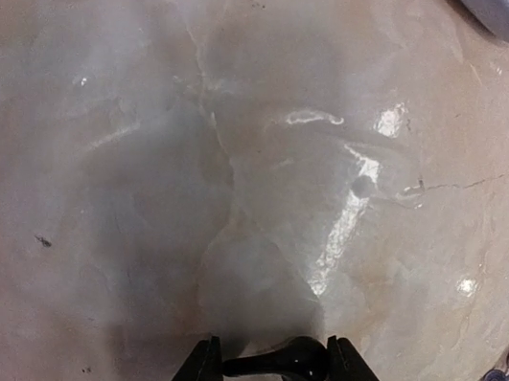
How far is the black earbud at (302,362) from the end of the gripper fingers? I estimate 0.4 inches.
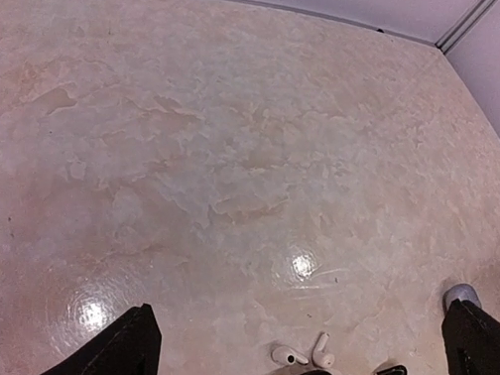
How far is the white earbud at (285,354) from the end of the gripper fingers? I estimate 7.1 inches.
